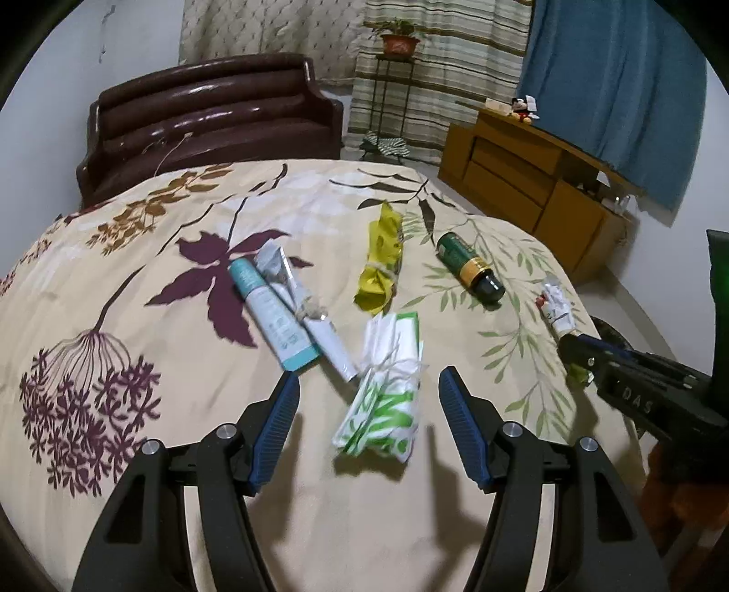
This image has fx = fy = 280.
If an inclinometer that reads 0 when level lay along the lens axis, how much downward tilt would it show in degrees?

45°

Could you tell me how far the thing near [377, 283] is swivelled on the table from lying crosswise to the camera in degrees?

82°

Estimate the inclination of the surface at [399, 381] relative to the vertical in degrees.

76°

